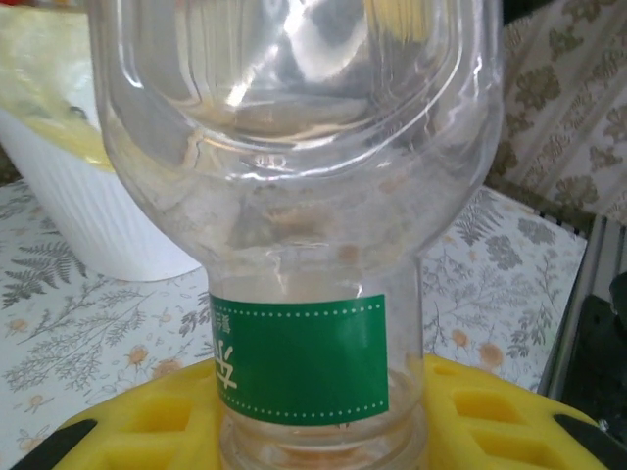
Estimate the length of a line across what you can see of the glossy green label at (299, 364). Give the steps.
Real span ~ 1.4 cm
Endpoints: (299, 304), (299, 425)
Span in the image = 425 - 304 = 121 px
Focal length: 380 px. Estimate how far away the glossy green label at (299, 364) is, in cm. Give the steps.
Distance = focal length * real span / span in the image = 380 * 1.4 / 121 = 4.4 cm
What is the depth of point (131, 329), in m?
0.410
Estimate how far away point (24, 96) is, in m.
0.254
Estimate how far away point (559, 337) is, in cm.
47.1
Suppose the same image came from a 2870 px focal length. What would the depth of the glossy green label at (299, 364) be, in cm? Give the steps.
Distance = focal length * real span / span in the image = 2870 * 1.4 / 121 = 33.2 cm
